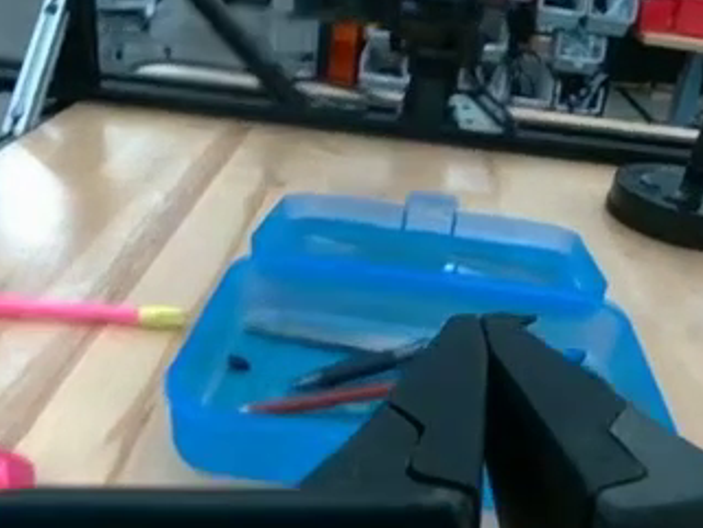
Can you tell how far the red pencil at x=320, y=402 is from the camera? Round it. Tell me briefly.
Answer:
Estimated at 0.34 metres.
How far from the camera would you say pixel x=237, y=305 is? Round it. Tell me briefly.
Answer:
The depth is 0.39 metres.
which one is more distant pixel x=377, y=71 or pixel x=338, y=239
Tell me briefly.
Answer:
Pixel x=377, y=71 lies farther out.
Say how far pixel x=106, y=388 is from pixel x=377, y=71. Round it. Tell me briefly.
Answer:
Just about 2.21 metres.
